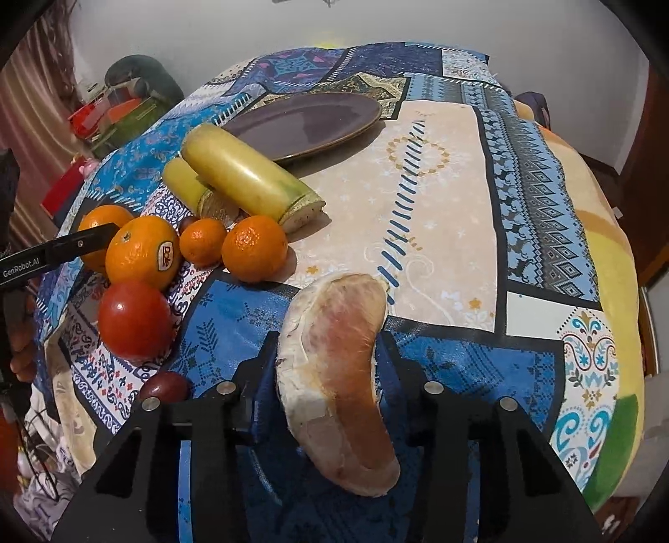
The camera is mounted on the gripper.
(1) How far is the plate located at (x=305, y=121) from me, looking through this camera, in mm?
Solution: The distance from the camera to the plate located at (x=305, y=121) is 255 mm.
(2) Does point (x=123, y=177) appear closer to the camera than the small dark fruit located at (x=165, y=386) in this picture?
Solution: No.
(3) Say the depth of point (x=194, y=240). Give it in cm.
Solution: From the lens, point (x=194, y=240) is about 14.5 cm away.
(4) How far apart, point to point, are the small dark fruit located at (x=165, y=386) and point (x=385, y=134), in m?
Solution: The distance from the small dark fruit located at (x=165, y=386) to point (x=385, y=134) is 0.252 m.
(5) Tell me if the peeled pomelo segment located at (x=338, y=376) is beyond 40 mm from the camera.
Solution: Yes.
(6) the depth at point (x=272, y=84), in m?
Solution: Point (x=272, y=84) is at a depth of 0.371 m.
